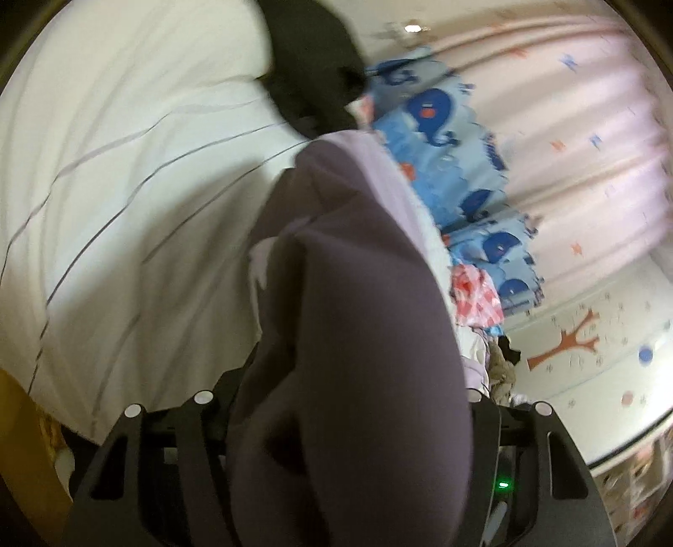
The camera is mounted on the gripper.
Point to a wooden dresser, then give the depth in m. Wooden dresser not found
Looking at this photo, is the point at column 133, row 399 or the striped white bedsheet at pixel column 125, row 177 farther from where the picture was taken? The striped white bedsheet at pixel column 125, row 177
